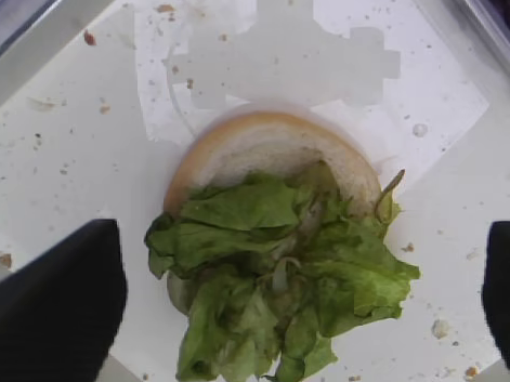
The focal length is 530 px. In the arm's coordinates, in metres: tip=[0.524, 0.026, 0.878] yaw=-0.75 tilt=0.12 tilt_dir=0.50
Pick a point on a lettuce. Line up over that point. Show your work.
Lettuce: pixel (274, 272)
Spot straight below the gripper: (294, 144)
Offset right in the picture: about -0.008 m
Offset up in the picture: about -0.041 m
Picture right, in the arm's axes = (cos(yaw), sin(yaw)) = (cos(-0.75), sin(-0.75)) = (0.732, -0.682)
Picture up, in the arm's axes = (-sin(yaw), cos(yaw)) = (0.682, 0.732)
Move = offset right * picture right + offset up * picture up = -0.008 * (0.732, -0.682) + (-0.041) * (0.682, 0.732) = (-0.034, -0.025) m
Goal = tip + move = (0.524, 0.026) + (-0.034, -0.025) = (0.490, 0.001) m
Length of the move = sqrt((-0.034)^2 + (-0.025)^2) = 0.042 m
Lined up to begin with (within 0.02 m)? 0.042 >= 0.02, so no
